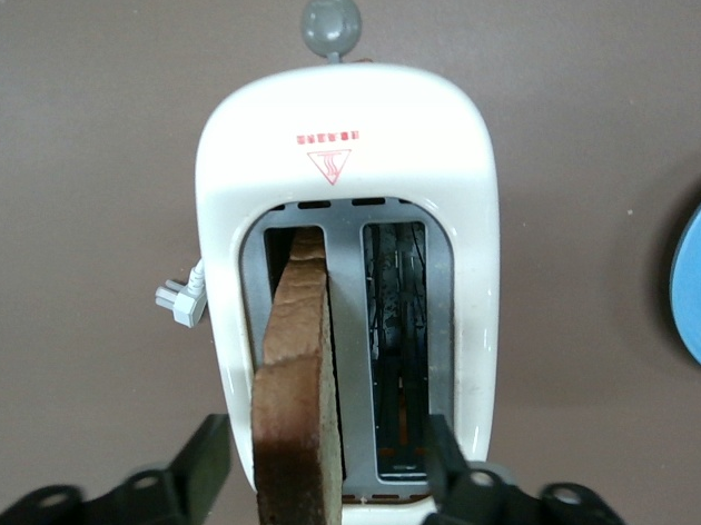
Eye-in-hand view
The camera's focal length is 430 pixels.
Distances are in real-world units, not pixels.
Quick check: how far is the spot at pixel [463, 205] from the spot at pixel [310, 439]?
10.3 cm
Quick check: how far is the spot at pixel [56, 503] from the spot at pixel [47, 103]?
33.1 cm
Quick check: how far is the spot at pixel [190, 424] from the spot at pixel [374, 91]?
35.9 cm
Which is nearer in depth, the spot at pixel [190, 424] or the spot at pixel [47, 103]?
the spot at pixel [47, 103]
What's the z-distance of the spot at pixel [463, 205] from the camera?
16.9 cm
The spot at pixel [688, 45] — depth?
28.2 cm
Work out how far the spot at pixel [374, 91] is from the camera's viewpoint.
15.9 cm
